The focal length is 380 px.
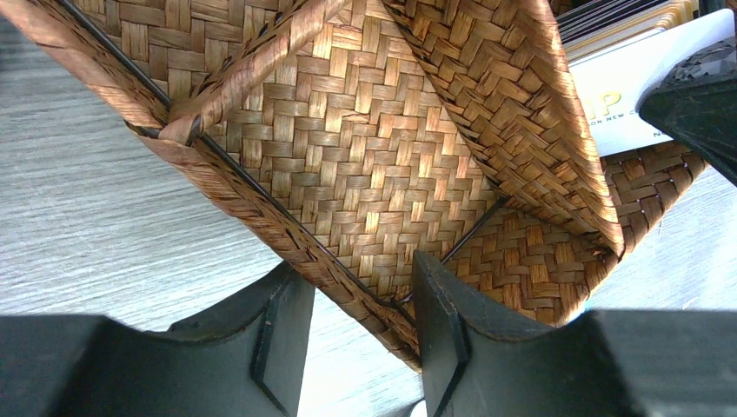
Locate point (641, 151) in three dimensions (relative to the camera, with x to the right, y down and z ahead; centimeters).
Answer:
(13.9, -2.9, 18.9)

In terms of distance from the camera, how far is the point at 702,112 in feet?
0.46

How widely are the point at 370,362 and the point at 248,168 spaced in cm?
14.0

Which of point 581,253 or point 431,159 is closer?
point 581,253

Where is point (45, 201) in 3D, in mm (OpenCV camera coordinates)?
(-115, -3, 132)

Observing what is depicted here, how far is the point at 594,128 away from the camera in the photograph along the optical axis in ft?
0.56

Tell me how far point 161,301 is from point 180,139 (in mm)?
103

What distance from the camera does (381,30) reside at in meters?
0.16

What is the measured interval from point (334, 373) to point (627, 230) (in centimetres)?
16.8

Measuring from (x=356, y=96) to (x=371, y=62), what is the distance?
0.052 feet

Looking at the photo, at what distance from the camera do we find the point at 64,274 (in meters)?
0.14

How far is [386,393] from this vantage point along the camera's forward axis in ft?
0.79

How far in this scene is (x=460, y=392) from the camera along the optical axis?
0.07 metres

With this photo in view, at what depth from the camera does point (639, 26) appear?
149 mm

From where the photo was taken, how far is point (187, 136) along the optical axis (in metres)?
0.09

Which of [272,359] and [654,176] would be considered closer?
[272,359]

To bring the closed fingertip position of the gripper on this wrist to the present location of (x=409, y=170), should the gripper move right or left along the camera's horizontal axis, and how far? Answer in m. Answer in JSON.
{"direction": "right", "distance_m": 0.024}

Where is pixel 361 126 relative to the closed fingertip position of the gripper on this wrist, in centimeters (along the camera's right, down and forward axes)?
(0.0, -5.6, 2.0)

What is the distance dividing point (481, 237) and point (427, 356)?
4.42 inches

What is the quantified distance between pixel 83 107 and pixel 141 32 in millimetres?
35

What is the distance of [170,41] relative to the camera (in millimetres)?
122

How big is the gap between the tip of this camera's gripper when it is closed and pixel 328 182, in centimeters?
4.1

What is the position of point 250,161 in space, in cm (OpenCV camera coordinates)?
(-4.8, -2.0, 15.3)

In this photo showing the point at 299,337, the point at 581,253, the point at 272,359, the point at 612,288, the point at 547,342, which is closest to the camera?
the point at 547,342

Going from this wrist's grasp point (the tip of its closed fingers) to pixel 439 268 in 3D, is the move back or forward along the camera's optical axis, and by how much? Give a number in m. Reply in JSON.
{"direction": "back", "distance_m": 0.033}

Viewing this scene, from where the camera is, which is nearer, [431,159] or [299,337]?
[299,337]

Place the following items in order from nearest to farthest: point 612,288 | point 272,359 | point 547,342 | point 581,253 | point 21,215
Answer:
point 547,342 < point 272,359 < point 21,215 < point 581,253 < point 612,288
